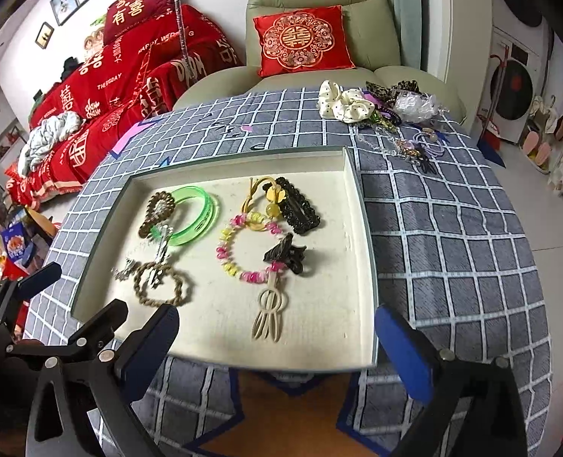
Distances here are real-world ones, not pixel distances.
What's the straight distance from point (390, 332) over to point (328, 249)? Roughly is fine. Around 12 centimetres.
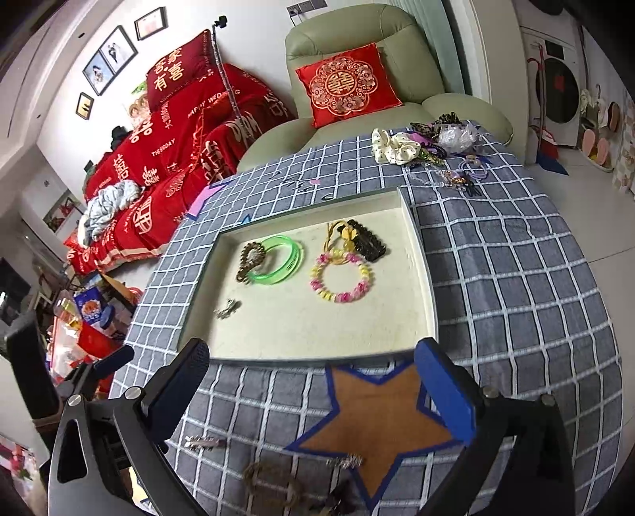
What's the straight distance from point (444, 223) over to point (224, 247)? Roughly is fine. Around 33 centimetres.
